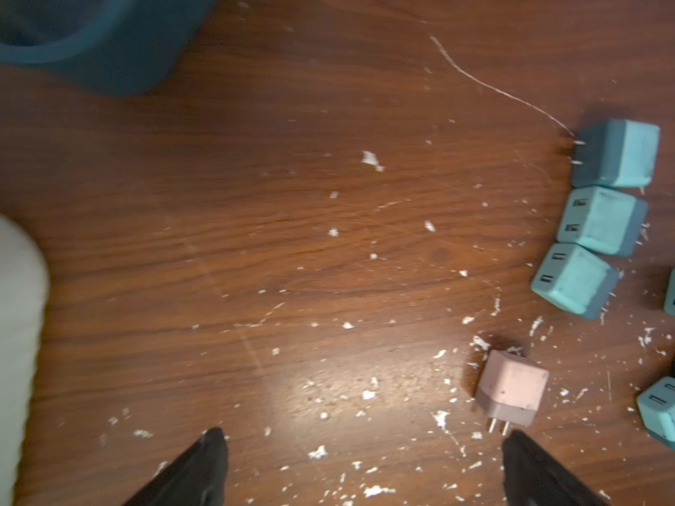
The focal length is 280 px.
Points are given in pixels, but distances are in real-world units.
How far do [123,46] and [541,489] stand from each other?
21.2 centimetres

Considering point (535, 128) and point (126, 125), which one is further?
point (535, 128)

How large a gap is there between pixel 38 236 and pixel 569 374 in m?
0.415

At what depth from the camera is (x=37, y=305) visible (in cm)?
17.9

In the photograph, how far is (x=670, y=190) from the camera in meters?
0.229

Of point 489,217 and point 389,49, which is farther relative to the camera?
point 489,217

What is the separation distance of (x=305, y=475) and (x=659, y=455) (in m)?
0.370

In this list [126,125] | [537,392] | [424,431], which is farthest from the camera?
[424,431]

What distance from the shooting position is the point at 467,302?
8.73 inches

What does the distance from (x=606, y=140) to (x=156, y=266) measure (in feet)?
1.053

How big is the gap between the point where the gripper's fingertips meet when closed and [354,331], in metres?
0.123

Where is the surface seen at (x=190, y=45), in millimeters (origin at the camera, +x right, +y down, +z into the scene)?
(-87, -117, 183)

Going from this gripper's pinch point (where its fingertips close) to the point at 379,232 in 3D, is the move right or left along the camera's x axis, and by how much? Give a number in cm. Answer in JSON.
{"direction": "right", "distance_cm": 2.3}

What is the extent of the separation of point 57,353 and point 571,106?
40.2 centimetres

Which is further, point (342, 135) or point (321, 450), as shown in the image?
point (321, 450)

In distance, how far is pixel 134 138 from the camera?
0.613 feet

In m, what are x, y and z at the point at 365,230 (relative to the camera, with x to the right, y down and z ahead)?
(0.022, -0.014, 0.207)

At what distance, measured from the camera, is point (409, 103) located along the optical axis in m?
0.199

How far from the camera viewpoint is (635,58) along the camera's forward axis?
8.32 inches

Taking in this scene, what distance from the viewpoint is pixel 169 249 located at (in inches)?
7.75

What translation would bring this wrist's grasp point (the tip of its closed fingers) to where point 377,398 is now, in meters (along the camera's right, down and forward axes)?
(0.025, 0.057, 0.131)

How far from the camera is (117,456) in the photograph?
21.0cm

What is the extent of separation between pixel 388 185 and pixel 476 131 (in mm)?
76

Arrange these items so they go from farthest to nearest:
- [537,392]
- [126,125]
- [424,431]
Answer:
1. [424,431]
2. [537,392]
3. [126,125]

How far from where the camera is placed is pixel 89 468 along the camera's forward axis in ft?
0.687

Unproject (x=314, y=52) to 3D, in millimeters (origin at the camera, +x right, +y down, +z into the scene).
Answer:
(-14, -121, 190)

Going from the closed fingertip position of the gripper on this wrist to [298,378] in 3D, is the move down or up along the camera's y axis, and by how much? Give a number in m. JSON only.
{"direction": "down", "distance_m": 0.036}
